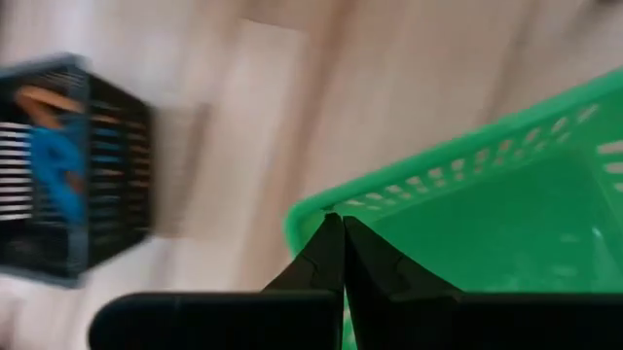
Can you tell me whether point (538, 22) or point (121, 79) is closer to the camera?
point (538, 22)

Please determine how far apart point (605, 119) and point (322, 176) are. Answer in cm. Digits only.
11.4

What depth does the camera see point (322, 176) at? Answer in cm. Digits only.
15.8

